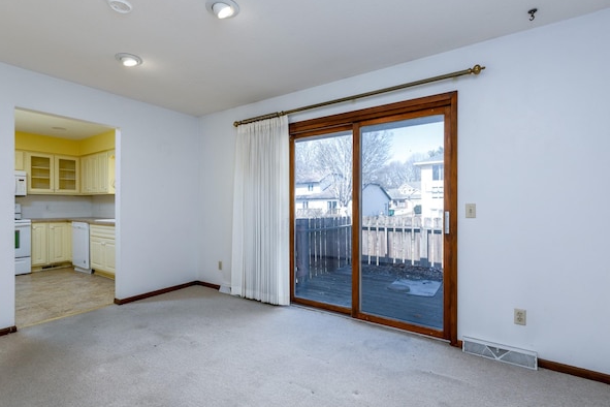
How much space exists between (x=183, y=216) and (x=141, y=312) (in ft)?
4.92

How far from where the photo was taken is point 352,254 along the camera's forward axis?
324 cm

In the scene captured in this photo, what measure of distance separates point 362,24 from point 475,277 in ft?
7.21

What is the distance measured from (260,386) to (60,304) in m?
3.09

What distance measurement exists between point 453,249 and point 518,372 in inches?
37.8

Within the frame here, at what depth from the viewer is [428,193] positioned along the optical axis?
113 inches

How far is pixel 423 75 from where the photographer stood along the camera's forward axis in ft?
9.19

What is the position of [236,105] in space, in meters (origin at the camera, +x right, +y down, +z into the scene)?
(-0.93, -1.32, 4.13)

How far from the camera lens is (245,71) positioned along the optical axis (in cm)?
303

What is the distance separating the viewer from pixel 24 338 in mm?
2643

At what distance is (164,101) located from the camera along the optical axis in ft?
12.8

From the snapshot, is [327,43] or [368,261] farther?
[368,261]

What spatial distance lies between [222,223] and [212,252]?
1.59 ft

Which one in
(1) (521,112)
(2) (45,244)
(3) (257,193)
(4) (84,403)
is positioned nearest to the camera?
(4) (84,403)

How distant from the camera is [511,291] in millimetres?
2433

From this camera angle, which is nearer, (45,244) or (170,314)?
(170,314)

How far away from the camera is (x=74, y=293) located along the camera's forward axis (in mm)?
4010

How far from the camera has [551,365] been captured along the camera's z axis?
2260 millimetres

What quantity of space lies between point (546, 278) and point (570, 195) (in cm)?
63

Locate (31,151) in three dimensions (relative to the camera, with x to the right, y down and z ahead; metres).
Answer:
(-5.05, -0.96, 5.47)

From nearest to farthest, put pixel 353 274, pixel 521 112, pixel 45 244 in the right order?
pixel 521 112
pixel 353 274
pixel 45 244

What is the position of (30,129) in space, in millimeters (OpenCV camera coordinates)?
(-4770, -1280, 5155)

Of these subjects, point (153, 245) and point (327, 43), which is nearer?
point (327, 43)
